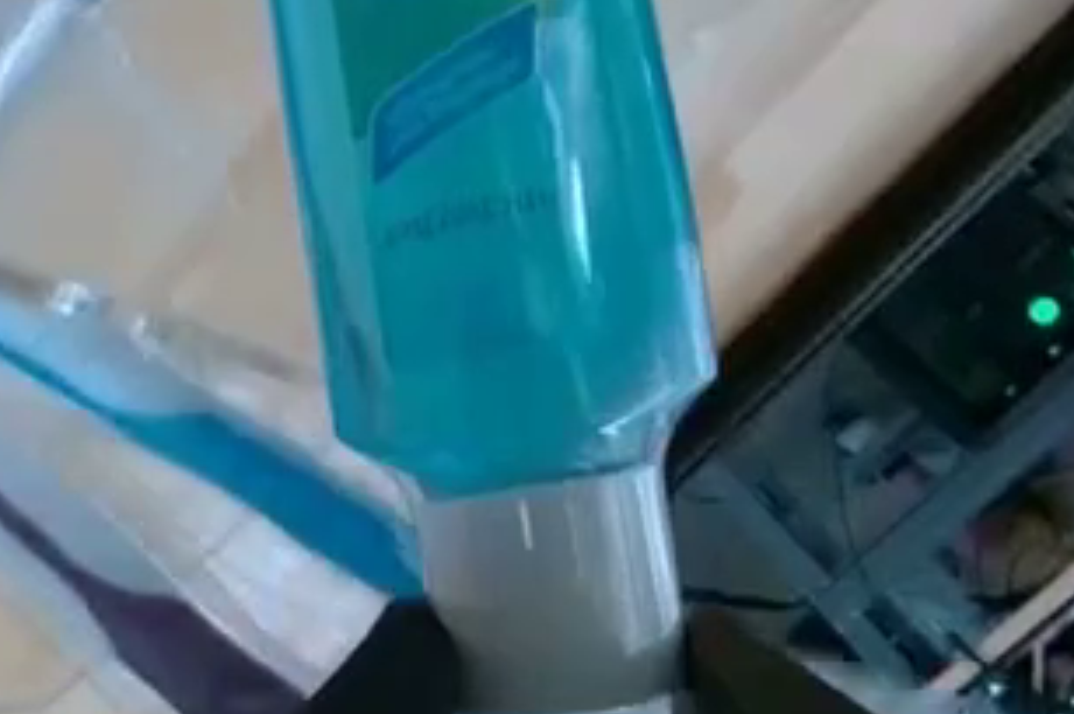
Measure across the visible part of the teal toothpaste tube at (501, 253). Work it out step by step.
Actual span ≈ 3.2 cm
Endpoints: (316, 284), (695, 221)
Span in the image = √((695 − 316)² + (284 − 221)²) = 384 px
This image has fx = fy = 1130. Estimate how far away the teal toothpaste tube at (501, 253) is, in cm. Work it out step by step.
Depth = focal length × actual span ÷ span in the image = 1130 × 3.2 ÷ 384 = 9.4 cm
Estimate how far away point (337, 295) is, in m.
0.095
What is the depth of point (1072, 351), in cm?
265.0
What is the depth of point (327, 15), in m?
0.091
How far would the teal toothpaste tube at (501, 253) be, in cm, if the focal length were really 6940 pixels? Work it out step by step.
Depth = focal length × actual span ÷ span in the image = 6940 × 3.2 ÷ 384 = 57.8 cm
